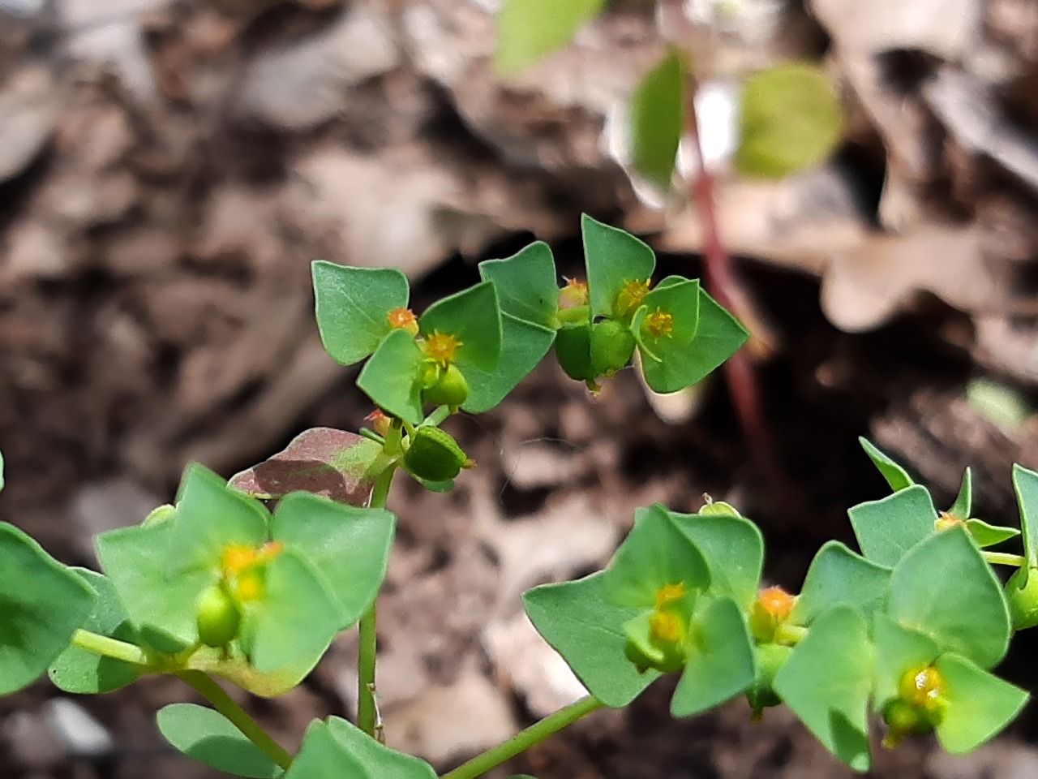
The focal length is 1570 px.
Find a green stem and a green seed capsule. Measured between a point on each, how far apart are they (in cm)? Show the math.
Green stem: pixel (370, 633), depth ≈ 6.7 cm
Green seed capsule: pixel (434, 455), depth ≈ 6.2 cm
Difference across the image ≈ 0.8 cm
Depth difference = 6.7 - 6.2 = 0.5 cm
Total distance = √(difference across the image² + depth difference²) = √(0.8² + 0.5²) = 0.9 cm
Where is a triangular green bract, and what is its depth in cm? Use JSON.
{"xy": [833, 685], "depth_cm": 5.4}
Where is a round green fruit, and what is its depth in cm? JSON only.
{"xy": [217, 617], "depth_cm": 5.5}
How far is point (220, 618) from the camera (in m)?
0.055
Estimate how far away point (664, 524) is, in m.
0.055
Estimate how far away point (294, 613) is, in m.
0.054
